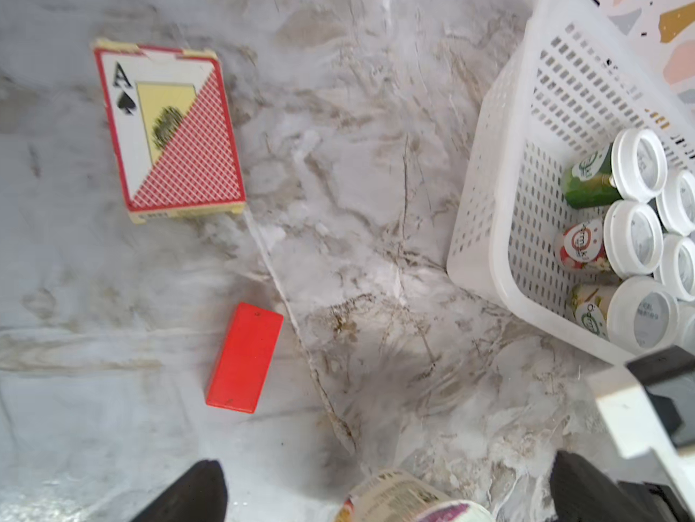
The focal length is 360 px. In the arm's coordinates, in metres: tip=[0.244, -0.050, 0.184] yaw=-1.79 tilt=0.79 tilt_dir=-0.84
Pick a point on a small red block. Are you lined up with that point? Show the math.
Small red block: at (243, 363)
Spot straight below the gripper: (261, 387)
Gap right in the picture ~ -0.016 m
Gap up in the picture ~ 0.017 m
Picture right, in the arm's axes = (cos(yaw), sin(yaw)) = (cos(-1.79), sin(-1.79)) = (-0.217, -0.976)
Picture up, in the arm's axes = (-sin(yaw), cos(yaw)) = (0.976, -0.217)
Move = gap right * picture right + gap up * picture up = -0.016 * (-0.217, -0.976) + 0.017 * (0.976, -0.217) = (0.020, 0.012) m
Goal = tip + move = (0.244, -0.050) + (0.020, 0.012) = (0.264, -0.038) m
Length of the move = sqrt(0.020**2 + 0.012**2) = 0.023 m
Lined up (within 0.02 m)? 0.023 >= 0.02, so no
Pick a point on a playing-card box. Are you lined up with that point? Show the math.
Playing-card box: at (172, 133)
Spot straight below the gripper: (261, 387)
Gap right in the picture ~ -0.062 m
Gap up in the picture ~ 0.143 m
Picture right, in the arm's axes = (cos(yaw), sin(yaw)) = (cos(-1.79), sin(-1.79)) = (-0.217, -0.976)
Picture up, in the arm's axes = (-sin(yaw), cos(yaw)) = (0.976, -0.217)
Move = gap right * picture right + gap up * picture up = -0.062 * (-0.217, -0.976) + 0.143 * (0.976, -0.217) = (0.153, 0.029) m
Goal = tip + move = (0.244, -0.050) + (0.153, 0.029) = (0.397, -0.021) m
Length of the move = sqrt(0.153**2 + 0.029**2) = 0.156 m
Lined up (within 0.02 m)? 0.156 >= 0.02, so no
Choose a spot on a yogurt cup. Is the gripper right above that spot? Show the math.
Yogurt cup: at (622, 171)
Spot straight below the gripper: (261, 387)
Gap right in the picture ~ 0.299 m
Gap up in the picture ~ 0.171 m
Picture right, in the arm's axes = (cos(yaw), sin(yaw)) = (cos(-1.79), sin(-1.79)) = (-0.217, -0.976)
Picture up, in the arm's axes = (-sin(yaw), cos(yaw)) = (0.976, -0.217)
Move = gap right * picture right + gap up * picture up = 0.299 * (-0.217, -0.976) + 0.171 * (0.976, -0.217) = (0.102, -0.329) m
Goal = tip + move = (0.244, -0.050) + (0.102, -0.329) = (0.346, -0.379) m
Length of the move = sqrt(0.102**2 + (-0.329)**2) = 0.344 m
Lined up (within 0.02 m)? 0.344 >= 0.02, so no
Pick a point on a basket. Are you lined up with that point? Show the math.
Basket: at (575, 88)
Spot straight below the gripper: (261, 387)
Gap right in the picture ~ 0.251 m
Gap up in the picture ~ 0.239 m
Picture right, in the arm's axes = (cos(yaw), sin(yaw)) = (cos(-1.79), sin(-1.79)) = (-0.217, -0.976)
Picture up, in the arm's axes = (-sin(yaw), cos(yaw)) = (0.976, -0.217)
Move = gap right * picture right + gap up * picture up = 0.251 * (-0.217, -0.976) + 0.239 * (0.976, -0.217) = (0.179, -0.297) m
Goal = tip + move = (0.244, -0.050) + (0.179, -0.297) = (0.423, -0.347) m
Length of the move = sqrt(0.179**2 + (-0.297)**2) = 0.347 m
Lined up (within 0.02 m)? 0.347 >= 0.02, so no
